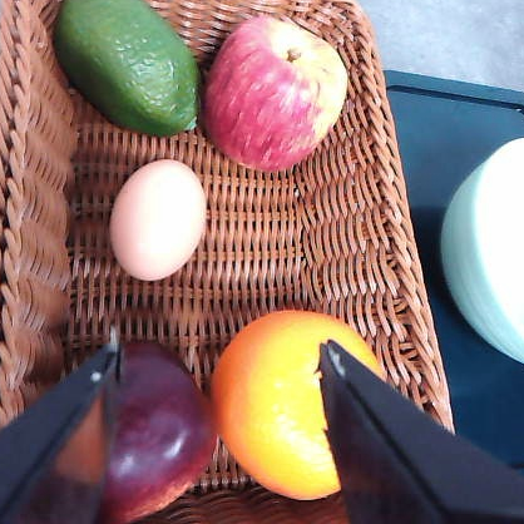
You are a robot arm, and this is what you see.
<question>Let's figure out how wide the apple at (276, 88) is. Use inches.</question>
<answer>about 2.6 in</answer>
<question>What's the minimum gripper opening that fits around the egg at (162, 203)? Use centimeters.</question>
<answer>about 4.4 cm</answer>
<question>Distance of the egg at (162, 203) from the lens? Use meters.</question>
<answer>about 0.259 m</answer>
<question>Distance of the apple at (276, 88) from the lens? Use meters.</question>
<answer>about 0.269 m</answer>
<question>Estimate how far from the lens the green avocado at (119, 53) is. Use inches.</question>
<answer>about 10.5 in</answer>
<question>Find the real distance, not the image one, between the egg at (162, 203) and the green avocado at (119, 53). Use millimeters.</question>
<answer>about 74 mm</answer>
